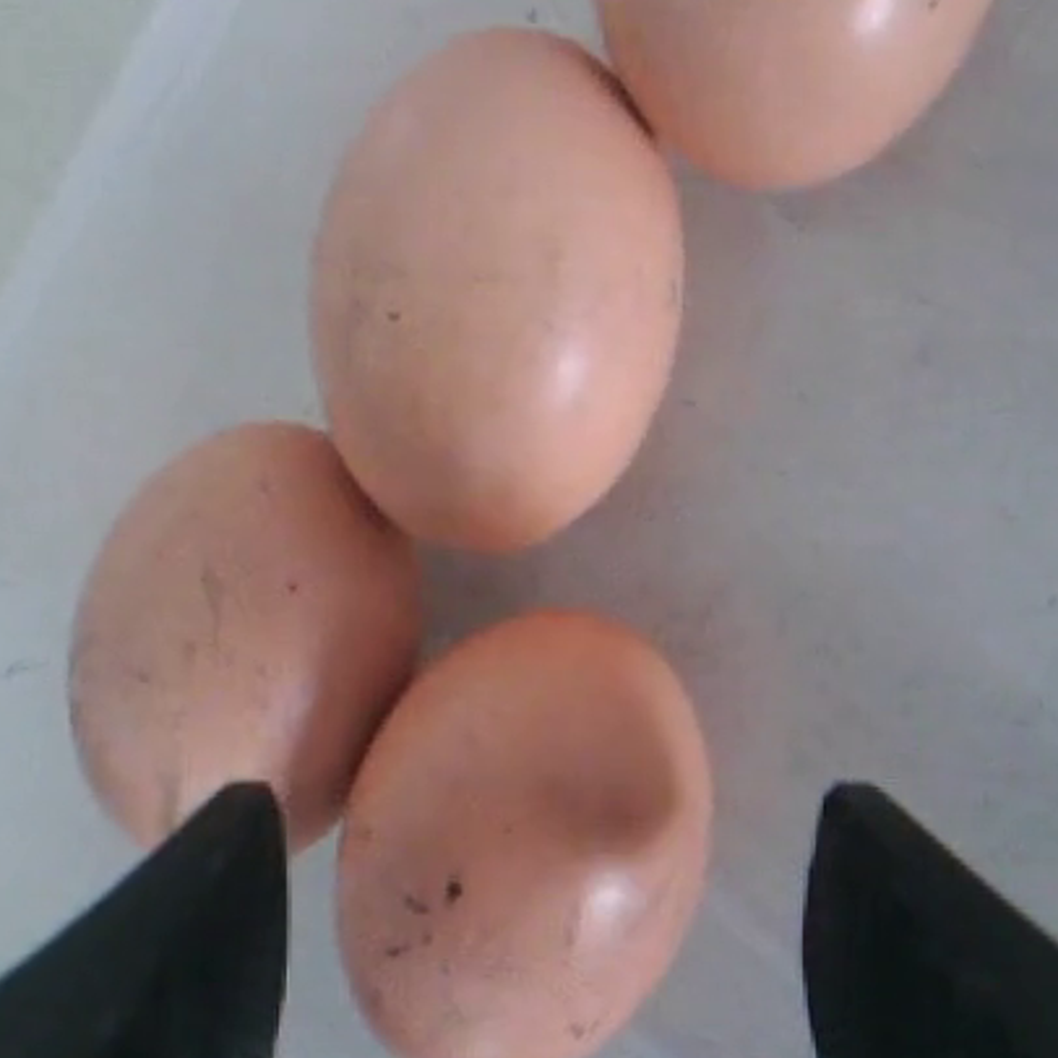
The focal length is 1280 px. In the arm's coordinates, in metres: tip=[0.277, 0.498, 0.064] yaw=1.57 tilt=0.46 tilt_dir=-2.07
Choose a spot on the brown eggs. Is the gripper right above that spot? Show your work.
Brown eggs: pixel (522, 845)
Where the gripper would land: (596, 830)
Offset right in the image ≈ -0.008 m
Offset up in the image ≈ -0.002 m
Image right, in the arm's axes = (cos(yaw), sin(yaw)) = (cos(1.57), sin(1.57)) = (0.001, 1.000)
Image up, in the arm's axes = (-sin(yaw), cos(yaw)) = (-1.000, 0.001)
Move = offset right * image right + offset up * image up = -0.008 * (0.001, 1.000) + (-0.002) * (-1.000, 0.001) = (0.002, -0.008) m
Goal = tip + move = (0.277, 0.498) + (0.002, -0.008) = (0.279, 0.490) m
Distance to move = sqrt(0.002^2 + (-0.008)^2) = 0.008 m
Lined up (within 0.02 m)? 0.008 < 0.02, so yes
